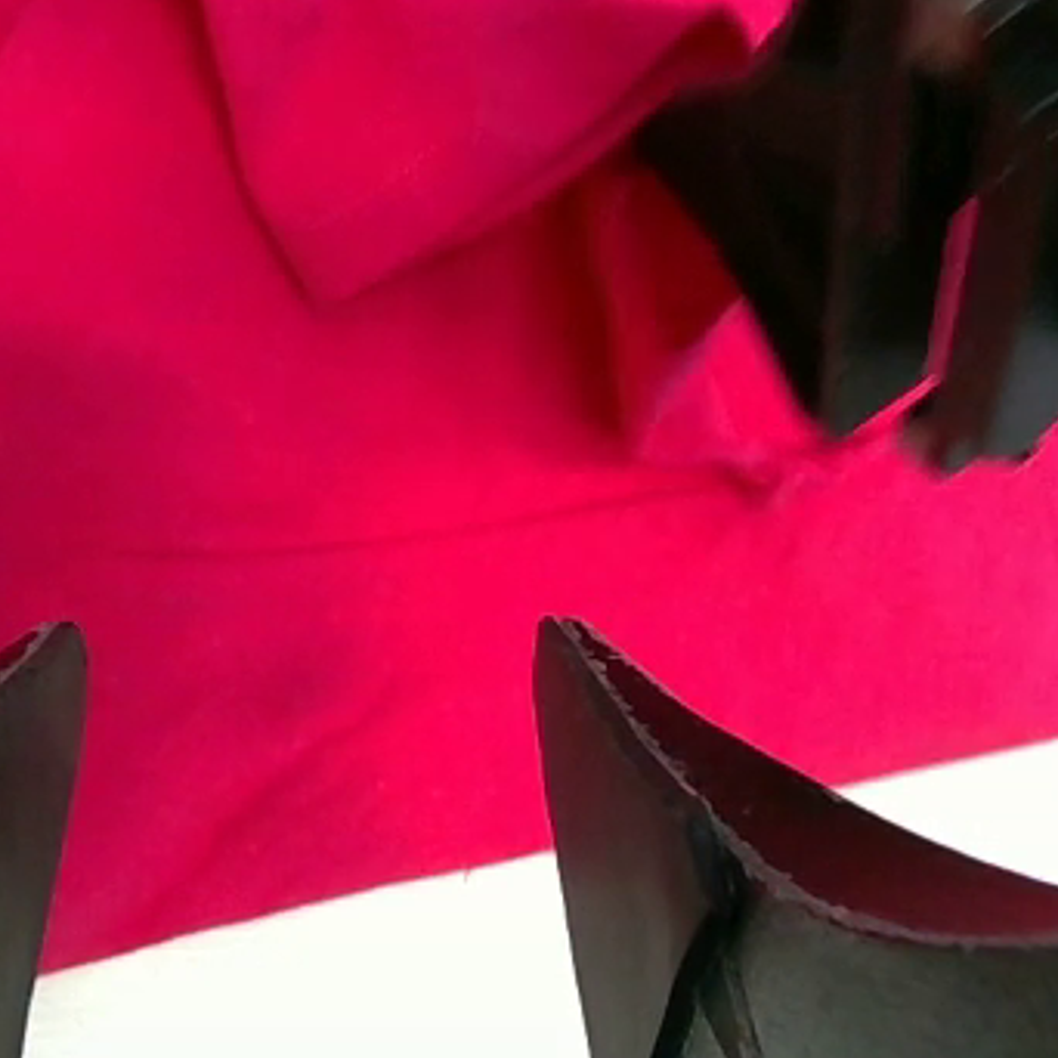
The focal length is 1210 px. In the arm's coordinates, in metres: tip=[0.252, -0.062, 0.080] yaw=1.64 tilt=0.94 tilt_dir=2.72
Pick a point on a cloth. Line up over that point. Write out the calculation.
Cloth: pixel (230, 307)
Spot straight below the gripper: (108, 561)
Gap right in the picture: about 0.024 m
Gap up in the picture: about 0.043 m
Picture right, in the arm's axes = (cos(yaw), sin(yaw)) = (cos(1.64), sin(1.64)) = (-0.069, 0.998)
Picture up, in the arm's axes = (-sin(yaw), cos(yaw)) = (-0.998, -0.069)
Move = gap right * picture right + gap up * picture up = 0.024 * (-0.069, 0.998) + 0.043 * (-0.998, -0.069) = (-0.045, 0.021) m
Goal = tip + move = (0.252, -0.062) + (-0.045, 0.021) = (0.207, -0.041) m
Length of the move = sqrt((-0.045)^2 + 0.021^2) = 0.050 m
Lined up before moving (within 0.02 m)? 0.050 >= 0.02, so no
